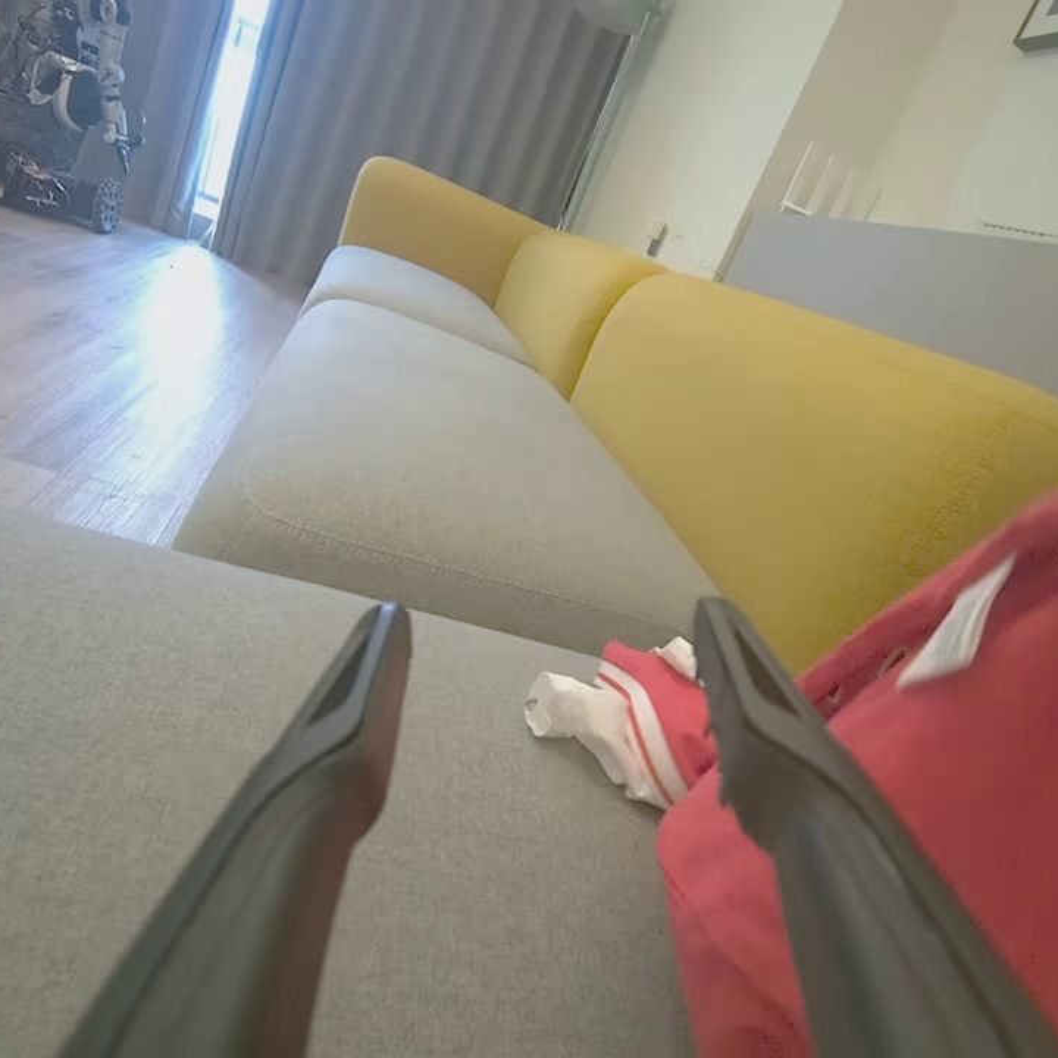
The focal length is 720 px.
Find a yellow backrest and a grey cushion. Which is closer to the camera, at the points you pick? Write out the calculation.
Yellow backrest: at (836, 453), depth: about 78.5 cm
Grey cushion: at (419, 487), depth: about 68.2 cm
Compare the depths: 68.2 < 78.5
Closer to the camera: grey cushion
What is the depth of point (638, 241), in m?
2.444
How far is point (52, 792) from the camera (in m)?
0.242
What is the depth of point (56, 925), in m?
0.206
